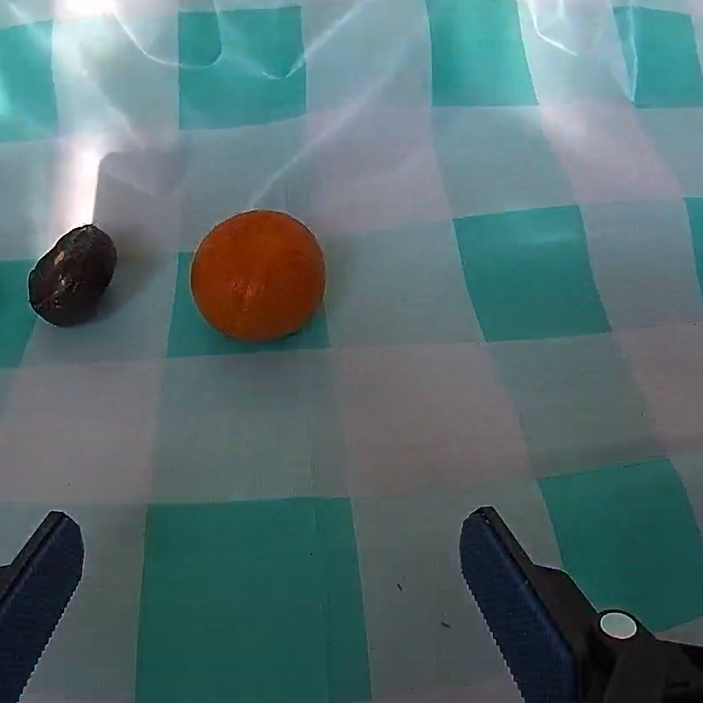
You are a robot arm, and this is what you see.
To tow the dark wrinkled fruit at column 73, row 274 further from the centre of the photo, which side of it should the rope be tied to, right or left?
Left.
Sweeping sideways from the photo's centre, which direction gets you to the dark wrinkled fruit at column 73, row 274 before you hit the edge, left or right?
Left.
